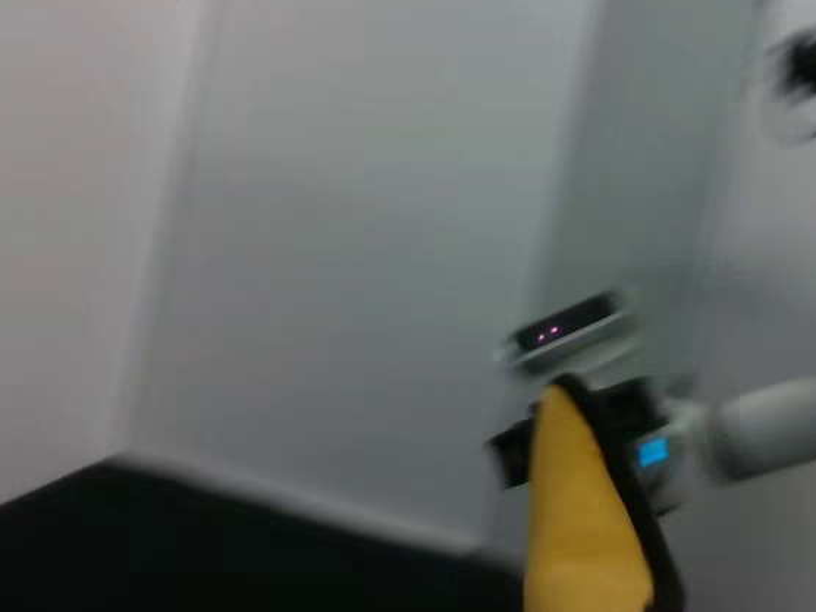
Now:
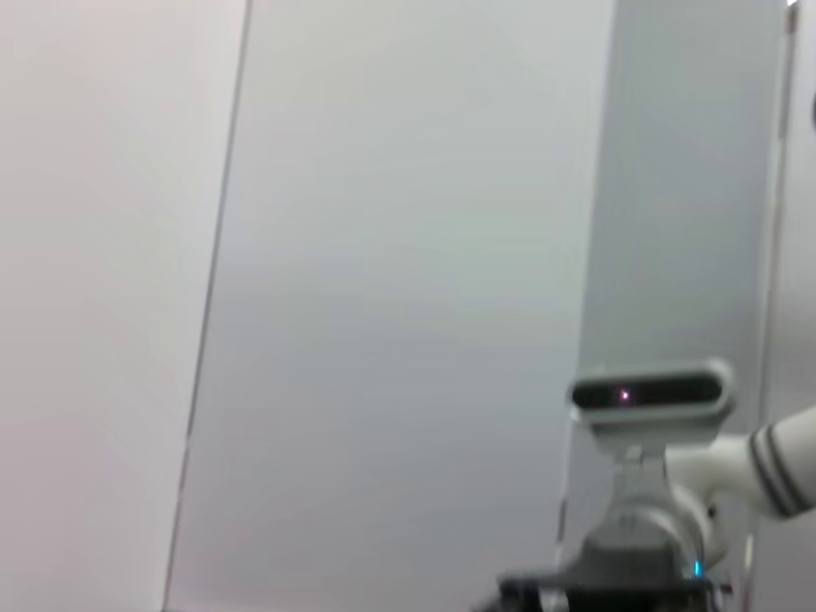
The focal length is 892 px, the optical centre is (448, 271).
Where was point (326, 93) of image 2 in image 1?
out of view
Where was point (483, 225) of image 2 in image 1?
[466, 151]
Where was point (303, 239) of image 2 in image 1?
[288, 137]
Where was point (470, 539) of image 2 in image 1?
[410, 443]
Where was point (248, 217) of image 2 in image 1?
[236, 107]
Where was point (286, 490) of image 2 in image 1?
[242, 376]
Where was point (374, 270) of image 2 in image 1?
[355, 179]
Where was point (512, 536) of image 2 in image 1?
[449, 445]
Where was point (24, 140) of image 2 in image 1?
[35, 12]
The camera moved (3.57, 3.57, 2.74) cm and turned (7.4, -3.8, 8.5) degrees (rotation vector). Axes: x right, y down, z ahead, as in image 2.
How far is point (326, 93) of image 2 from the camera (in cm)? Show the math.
In image 1: out of view, so can't triangulate
Estimated depth ≈ 94.0 cm
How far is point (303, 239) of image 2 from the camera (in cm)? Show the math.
In image 1: (288, 137)
Lens distortion: small
Without the rotation = (288, 137) rotated by (-7.4, 3.8, -8.5) degrees = (340, 274)
Disparity in x = 340 - 303 = 37 px
Pixels from centre = 340 - 448 = -108 px
Depth = (focal length * move right - pixels from centre * move ahead) / disparity = (892 * 3.57 - (-108) * 2.74) / 37 = (3184.44 - (-295.92)) / 37 = 3480.36 / 37 = 94.1 cm
